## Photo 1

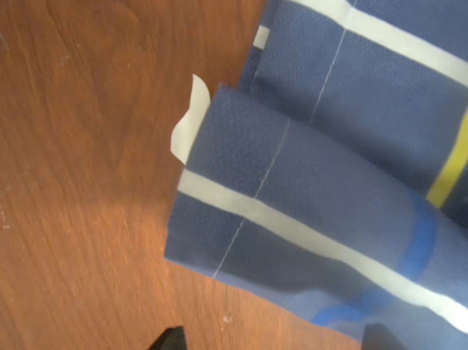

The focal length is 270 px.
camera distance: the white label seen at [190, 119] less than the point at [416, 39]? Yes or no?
no
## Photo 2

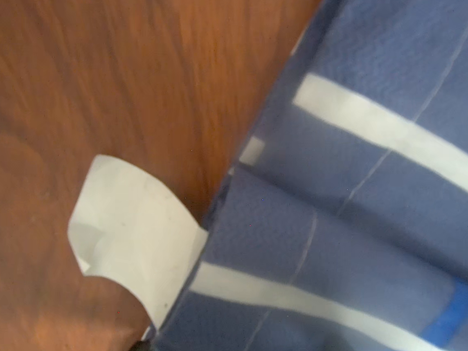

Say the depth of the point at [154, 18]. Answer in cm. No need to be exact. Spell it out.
seven centimetres
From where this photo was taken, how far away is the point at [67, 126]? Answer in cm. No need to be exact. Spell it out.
eight centimetres
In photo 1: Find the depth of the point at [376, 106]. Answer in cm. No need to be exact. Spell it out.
eleven centimetres
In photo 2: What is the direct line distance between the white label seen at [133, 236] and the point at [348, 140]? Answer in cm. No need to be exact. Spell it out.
seven centimetres
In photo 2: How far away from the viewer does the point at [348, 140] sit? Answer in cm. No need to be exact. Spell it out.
eight centimetres
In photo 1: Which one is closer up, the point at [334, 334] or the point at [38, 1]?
the point at [38, 1]
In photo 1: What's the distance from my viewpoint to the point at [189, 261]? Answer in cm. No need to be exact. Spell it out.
fourteen centimetres
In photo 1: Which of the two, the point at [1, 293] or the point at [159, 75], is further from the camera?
the point at [1, 293]
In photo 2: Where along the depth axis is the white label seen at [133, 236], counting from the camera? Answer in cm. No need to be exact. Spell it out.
nine centimetres
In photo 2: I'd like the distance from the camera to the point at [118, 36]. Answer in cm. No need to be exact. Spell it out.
seven centimetres
